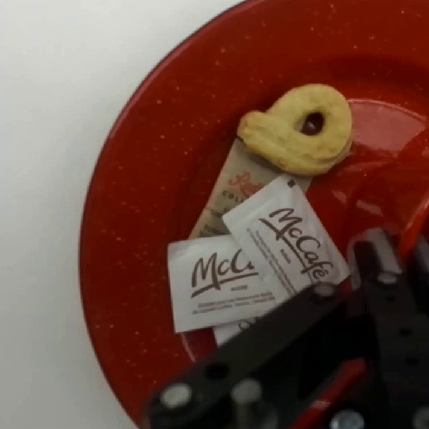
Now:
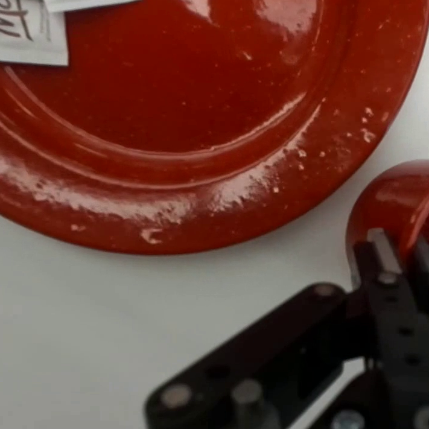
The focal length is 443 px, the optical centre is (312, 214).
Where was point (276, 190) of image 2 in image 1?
out of view
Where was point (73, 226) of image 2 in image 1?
out of view
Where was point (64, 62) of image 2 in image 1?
hidden
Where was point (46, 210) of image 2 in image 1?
out of view
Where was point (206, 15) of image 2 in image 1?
hidden
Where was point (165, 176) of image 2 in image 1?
hidden
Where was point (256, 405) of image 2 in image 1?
on the gripper
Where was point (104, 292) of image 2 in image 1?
out of view
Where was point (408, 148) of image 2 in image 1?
out of view
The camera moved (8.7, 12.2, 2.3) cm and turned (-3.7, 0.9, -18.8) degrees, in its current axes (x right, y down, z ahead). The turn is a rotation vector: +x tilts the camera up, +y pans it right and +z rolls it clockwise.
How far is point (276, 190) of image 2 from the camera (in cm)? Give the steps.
Same point in image 1: out of view, so can't triangulate
Depth ≈ 22.8 cm
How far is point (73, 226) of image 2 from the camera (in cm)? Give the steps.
Same point in image 1: out of view, so can't triangulate
Depth ≈ 22.2 cm
